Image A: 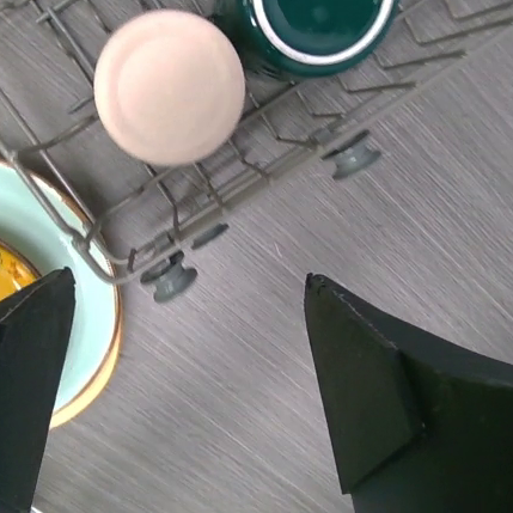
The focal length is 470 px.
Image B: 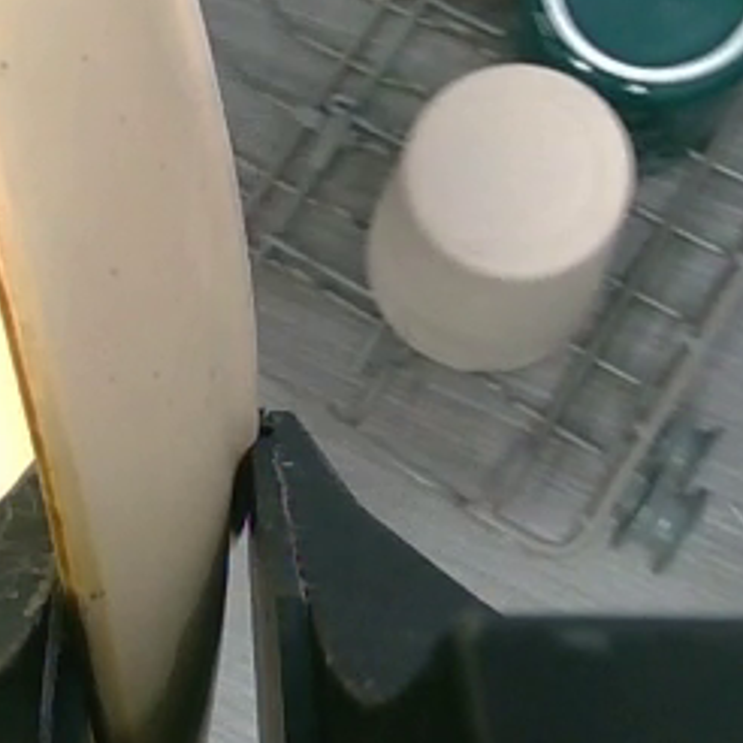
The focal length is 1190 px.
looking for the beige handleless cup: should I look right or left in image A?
left

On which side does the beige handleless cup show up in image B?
right

